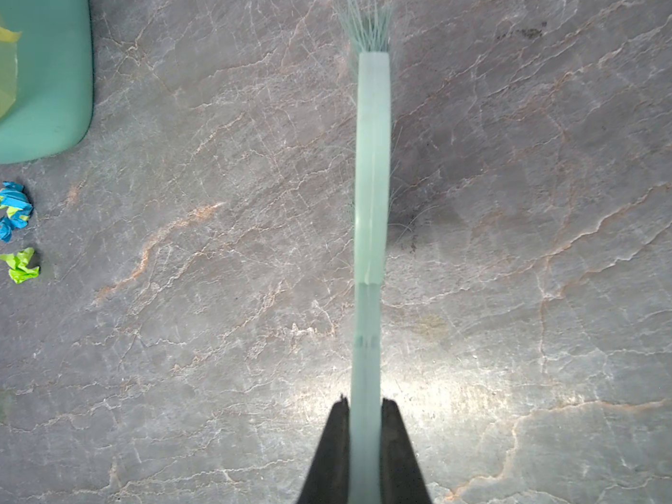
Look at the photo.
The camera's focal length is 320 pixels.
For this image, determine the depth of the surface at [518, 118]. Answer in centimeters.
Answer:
18.7 cm
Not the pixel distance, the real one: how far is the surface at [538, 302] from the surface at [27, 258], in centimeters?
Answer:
47.5 cm
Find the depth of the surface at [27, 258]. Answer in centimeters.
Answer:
36.2 cm
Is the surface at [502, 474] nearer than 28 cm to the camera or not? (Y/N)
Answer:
Y
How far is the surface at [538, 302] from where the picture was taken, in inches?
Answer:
7.4 in
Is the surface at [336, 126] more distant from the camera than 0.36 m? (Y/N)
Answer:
N
